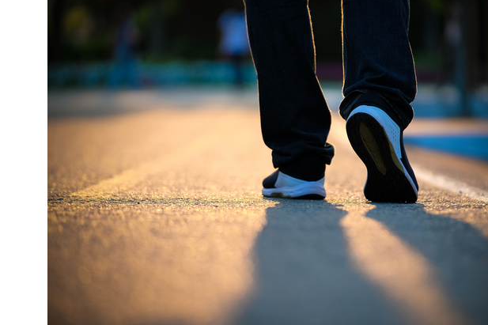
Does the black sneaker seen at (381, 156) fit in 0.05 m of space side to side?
no

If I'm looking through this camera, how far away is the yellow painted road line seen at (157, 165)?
around 2.64 m

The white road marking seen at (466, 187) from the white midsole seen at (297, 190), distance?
around 0.52 m

